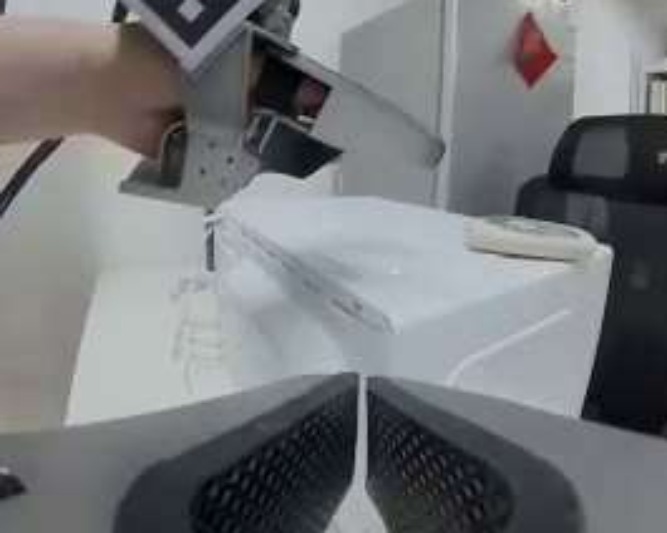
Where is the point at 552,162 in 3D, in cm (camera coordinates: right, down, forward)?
(47.1, -20.9, 71.1)

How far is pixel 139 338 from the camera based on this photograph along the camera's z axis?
0.672 metres

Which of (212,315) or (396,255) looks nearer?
(396,255)

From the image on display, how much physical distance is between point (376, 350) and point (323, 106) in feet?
0.450

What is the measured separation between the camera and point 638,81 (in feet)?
7.081

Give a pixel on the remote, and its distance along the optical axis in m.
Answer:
(532, 237), 0.311 m

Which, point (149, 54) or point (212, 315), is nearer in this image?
point (149, 54)

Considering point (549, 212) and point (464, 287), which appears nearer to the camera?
point (464, 287)

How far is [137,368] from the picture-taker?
584 millimetres

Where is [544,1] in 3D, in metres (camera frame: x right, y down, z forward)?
(0.893, -1.084, 1.186)

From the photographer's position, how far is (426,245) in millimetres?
356

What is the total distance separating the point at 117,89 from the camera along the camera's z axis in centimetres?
16.8

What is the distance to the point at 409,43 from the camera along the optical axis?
0.793m

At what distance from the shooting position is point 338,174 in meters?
1.207

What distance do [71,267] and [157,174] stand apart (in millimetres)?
942

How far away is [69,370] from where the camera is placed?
0.990 m

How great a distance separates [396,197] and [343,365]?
2.411ft

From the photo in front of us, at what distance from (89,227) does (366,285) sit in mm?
949
